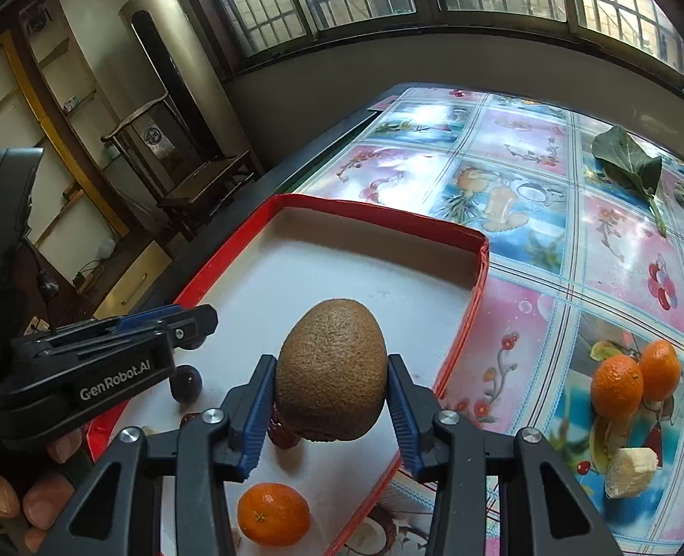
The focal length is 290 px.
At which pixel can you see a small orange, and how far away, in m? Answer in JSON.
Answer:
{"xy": [274, 514], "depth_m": 0.095}

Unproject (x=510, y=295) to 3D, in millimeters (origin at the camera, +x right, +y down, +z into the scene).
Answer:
(113, 11, 170)

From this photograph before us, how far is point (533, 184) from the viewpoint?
0.753 feet

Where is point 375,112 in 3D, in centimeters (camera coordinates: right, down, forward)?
(5.8, -27.3, 42.1)

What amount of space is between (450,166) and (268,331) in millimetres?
245

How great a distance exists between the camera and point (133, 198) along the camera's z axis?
4.670 ft

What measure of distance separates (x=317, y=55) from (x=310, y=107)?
328 mm

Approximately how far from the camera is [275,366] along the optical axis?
0.352 ft

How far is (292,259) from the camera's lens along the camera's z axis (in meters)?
0.243

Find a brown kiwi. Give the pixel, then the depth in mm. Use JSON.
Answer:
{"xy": [331, 371], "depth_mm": 94}

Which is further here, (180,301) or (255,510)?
(180,301)

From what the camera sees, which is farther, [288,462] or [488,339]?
[488,339]

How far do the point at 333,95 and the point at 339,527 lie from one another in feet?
5.135

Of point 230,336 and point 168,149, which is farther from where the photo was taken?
point 168,149

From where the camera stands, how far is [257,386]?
0.298 feet

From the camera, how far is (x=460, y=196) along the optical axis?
24.5 cm

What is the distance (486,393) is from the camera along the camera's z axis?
0.451ft

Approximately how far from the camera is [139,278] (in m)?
1.316

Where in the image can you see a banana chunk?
[631, 465]

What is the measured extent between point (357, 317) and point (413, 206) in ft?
0.565
